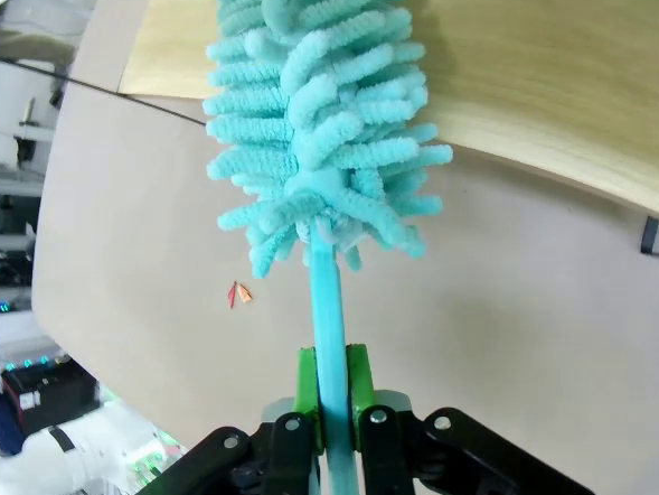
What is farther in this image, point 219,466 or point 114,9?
point 114,9

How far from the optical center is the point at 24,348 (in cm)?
183.5

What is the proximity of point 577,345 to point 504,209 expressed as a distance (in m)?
0.127

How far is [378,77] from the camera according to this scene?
128 millimetres

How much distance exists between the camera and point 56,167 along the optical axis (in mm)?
553

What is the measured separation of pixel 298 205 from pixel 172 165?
15.96 inches

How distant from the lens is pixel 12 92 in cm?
190.7

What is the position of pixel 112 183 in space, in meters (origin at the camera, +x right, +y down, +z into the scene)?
(-0.311, -0.094, 0.526)

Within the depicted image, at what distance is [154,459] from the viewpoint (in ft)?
1.986

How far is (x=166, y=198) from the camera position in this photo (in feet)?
1.590

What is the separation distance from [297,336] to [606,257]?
30.2cm

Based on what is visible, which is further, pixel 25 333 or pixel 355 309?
pixel 25 333

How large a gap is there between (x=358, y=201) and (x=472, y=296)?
9.42 inches

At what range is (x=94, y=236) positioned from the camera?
21.29 inches

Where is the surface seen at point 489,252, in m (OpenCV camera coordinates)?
(0.131, 0.004, 0.318)

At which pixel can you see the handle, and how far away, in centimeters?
[327, 298], 12.6 centimeters

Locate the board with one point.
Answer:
(547, 75)

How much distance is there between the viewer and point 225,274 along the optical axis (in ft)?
1.481

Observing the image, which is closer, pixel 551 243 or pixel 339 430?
pixel 339 430
